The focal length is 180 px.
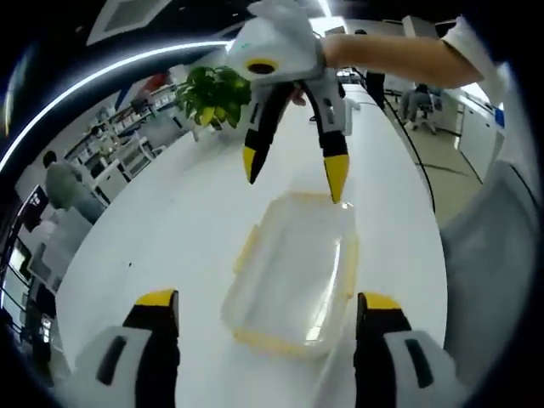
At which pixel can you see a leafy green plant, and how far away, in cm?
(212,92), 46.4 cm

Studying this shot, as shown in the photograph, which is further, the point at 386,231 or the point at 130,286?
the point at 130,286

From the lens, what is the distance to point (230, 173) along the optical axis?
45.9cm

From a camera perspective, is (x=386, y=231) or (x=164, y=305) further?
(x=386, y=231)

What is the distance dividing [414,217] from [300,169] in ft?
0.855

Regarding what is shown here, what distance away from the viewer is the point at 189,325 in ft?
0.658

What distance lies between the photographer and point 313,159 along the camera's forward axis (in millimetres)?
411

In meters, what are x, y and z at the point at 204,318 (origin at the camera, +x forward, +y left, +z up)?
(0.207, 0.090, -0.150)

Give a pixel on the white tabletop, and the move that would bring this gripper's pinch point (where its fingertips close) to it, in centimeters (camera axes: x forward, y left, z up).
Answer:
(170,229), offset (24.1, 22.1, 0.7)

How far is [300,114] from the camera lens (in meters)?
0.706

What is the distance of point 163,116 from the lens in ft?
6.743

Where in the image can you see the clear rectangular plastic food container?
(293, 272)

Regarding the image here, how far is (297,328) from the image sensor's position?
17.5cm

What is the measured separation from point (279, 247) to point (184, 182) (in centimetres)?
39.5

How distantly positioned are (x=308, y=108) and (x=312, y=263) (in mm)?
783

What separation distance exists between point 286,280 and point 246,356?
0.116 m

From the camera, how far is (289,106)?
85.1cm

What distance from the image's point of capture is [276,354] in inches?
6.15

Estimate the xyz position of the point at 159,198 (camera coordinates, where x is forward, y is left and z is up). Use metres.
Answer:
(0.491, 0.344, 0.039)

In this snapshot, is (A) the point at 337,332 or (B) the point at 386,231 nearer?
(A) the point at 337,332
